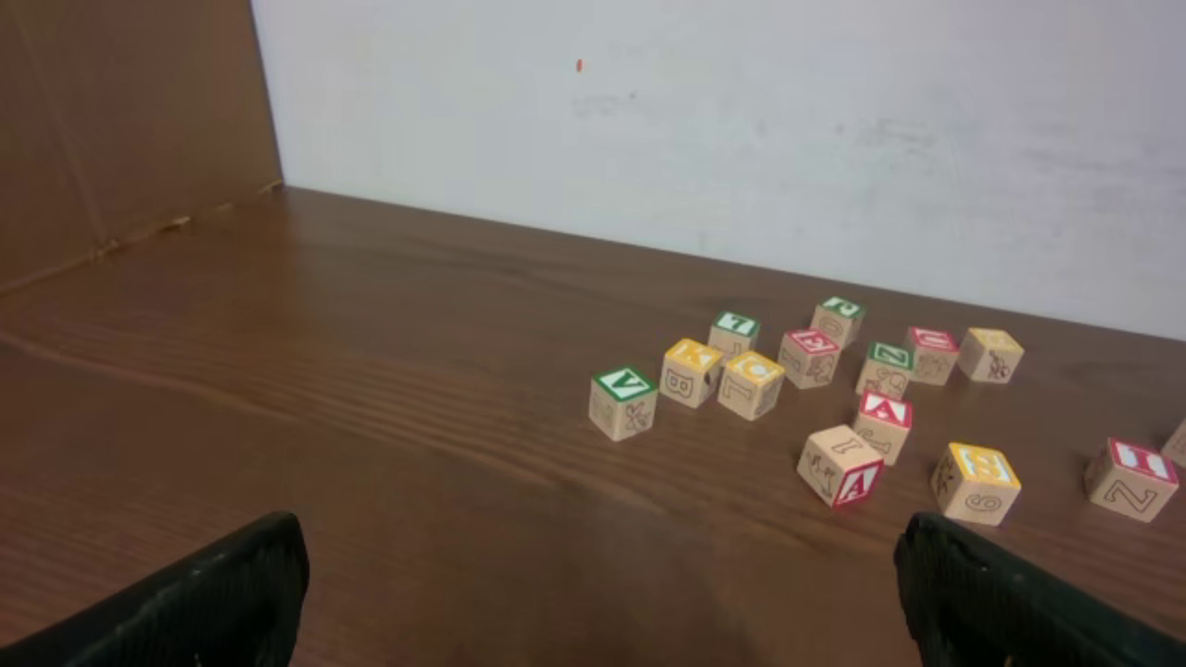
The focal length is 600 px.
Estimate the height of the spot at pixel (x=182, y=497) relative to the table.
0.0 in

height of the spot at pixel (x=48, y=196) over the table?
2.3 in

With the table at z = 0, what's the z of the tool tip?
6.5 in

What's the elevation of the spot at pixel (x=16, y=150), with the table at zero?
3.8 in

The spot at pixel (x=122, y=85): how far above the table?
5.1 in

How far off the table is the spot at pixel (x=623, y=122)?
4.7 in

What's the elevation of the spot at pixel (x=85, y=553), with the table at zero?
0.0 in

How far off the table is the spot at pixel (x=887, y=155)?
4.9 in

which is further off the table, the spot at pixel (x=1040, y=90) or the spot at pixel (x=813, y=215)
the spot at pixel (x=1040, y=90)

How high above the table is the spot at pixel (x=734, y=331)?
1.2 in

